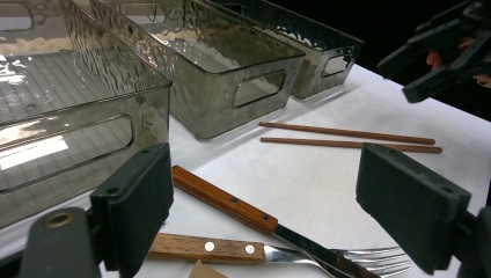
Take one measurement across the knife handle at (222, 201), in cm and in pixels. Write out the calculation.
Physical size ~ 1.4 cm
Opposite edges: (218, 209), (227, 193)
Size in pixels = sqrt((227 - 218)**2 + (209 - 193)**2) = 18 px
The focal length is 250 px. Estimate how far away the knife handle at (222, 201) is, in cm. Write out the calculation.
Distance from the camera = focal length * physical size / size in pixels = 250 * 1.4 / 18 = 19.4 cm
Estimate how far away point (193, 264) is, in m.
0.164
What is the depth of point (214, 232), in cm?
18.4
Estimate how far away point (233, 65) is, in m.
0.401
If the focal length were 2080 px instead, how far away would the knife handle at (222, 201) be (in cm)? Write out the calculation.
Distance from the camera = focal length * physical size / size in pixels = 2080 * 1.4 / 18 = 161.8 cm
